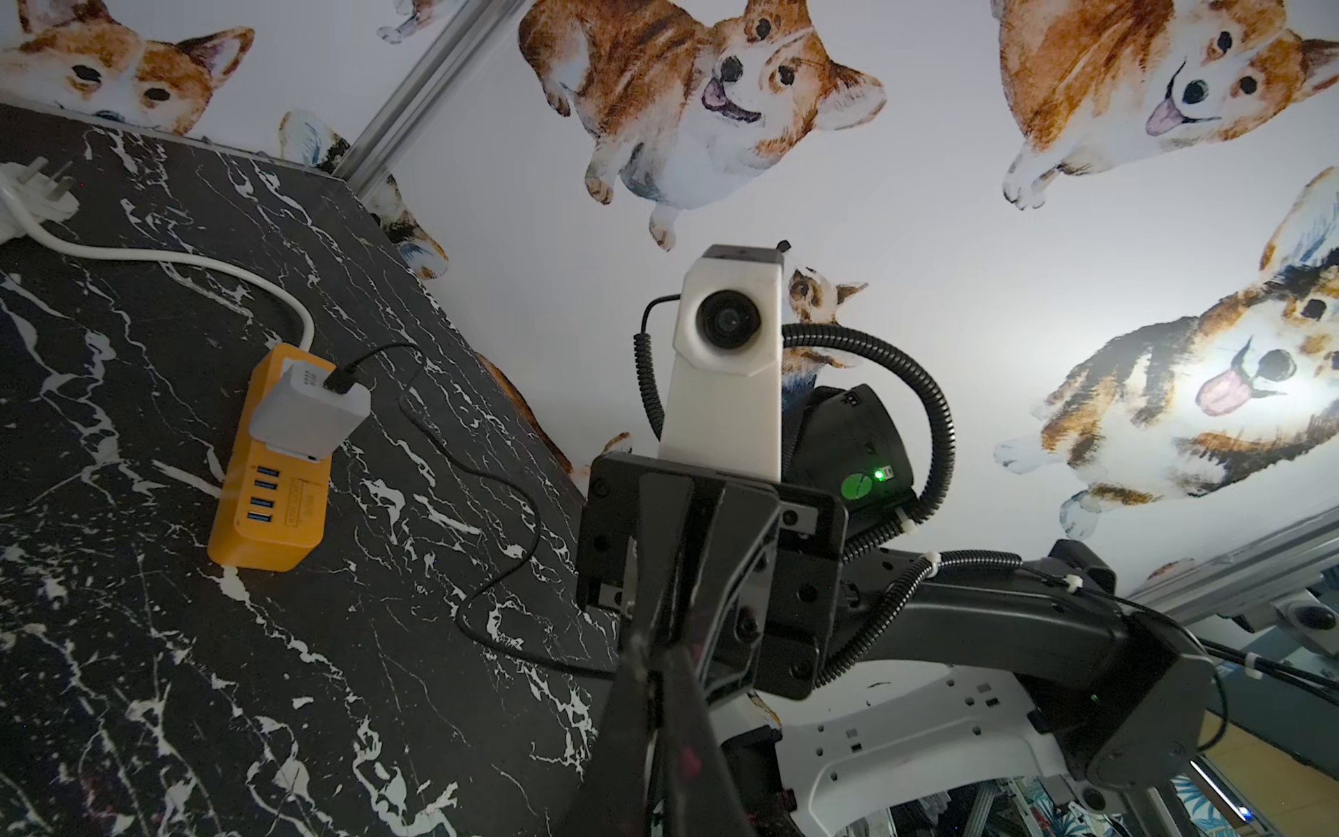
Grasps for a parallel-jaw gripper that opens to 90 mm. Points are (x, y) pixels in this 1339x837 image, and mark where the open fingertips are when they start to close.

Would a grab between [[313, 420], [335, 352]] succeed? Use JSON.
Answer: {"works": true}

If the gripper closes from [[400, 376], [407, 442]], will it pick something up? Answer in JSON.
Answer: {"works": false, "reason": "misses"}

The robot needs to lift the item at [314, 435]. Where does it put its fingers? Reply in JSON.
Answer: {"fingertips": [[252, 357], [390, 403]]}

